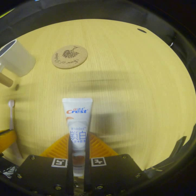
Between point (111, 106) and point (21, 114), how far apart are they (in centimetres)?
19.2

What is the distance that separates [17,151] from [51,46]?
352mm

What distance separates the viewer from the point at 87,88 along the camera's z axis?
0.161 metres

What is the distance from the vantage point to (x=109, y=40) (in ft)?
0.687

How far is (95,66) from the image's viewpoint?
0.578 ft

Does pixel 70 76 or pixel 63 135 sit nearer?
pixel 63 135

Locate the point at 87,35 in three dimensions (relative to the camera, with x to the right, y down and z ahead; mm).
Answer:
(-19, -233, 217)

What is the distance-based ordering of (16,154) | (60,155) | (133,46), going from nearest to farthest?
(60,155), (16,154), (133,46)

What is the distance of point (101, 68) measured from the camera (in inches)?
6.91

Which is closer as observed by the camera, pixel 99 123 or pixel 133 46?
pixel 99 123

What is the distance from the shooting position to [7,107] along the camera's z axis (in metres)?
0.135

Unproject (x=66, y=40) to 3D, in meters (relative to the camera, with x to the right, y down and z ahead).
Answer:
(-0.085, -0.211, 0.206)

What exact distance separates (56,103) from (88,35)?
25.8 cm

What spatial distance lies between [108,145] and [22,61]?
0.271m

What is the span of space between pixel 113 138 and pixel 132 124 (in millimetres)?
46

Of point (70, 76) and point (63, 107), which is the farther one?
point (70, 76)

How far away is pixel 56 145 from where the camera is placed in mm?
91

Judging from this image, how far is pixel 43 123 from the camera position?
0.448 ft

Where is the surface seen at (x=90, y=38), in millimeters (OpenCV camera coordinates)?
(-10, -205, 209)

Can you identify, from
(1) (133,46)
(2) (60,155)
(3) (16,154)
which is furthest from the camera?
(1) (133,46)

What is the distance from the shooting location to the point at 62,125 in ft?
0.458

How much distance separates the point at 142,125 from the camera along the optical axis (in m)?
0.150

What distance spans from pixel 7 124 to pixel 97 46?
1.115 ft
